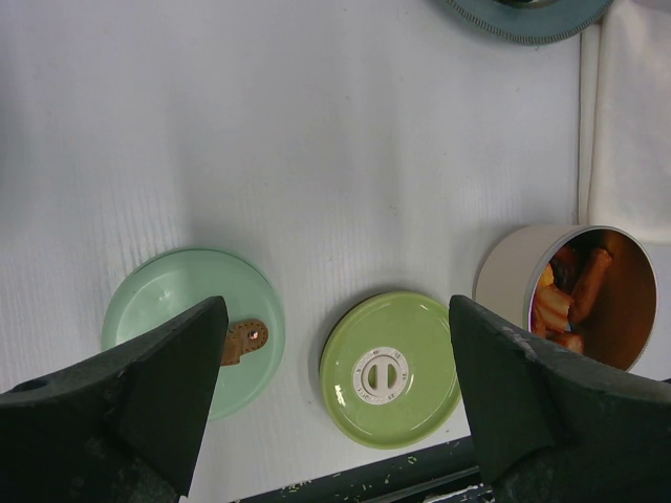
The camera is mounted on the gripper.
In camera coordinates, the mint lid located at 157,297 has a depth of 23 centimeters.
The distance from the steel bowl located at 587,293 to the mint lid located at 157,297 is 30 centimeters.
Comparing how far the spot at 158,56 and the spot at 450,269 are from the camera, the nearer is the spot at 158,56.
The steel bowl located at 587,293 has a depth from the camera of 31 centimeters.
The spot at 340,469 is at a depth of 30 centimeters.
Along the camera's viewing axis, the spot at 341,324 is 28 centimeters out.
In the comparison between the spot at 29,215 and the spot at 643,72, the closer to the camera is the spot at 29,215.
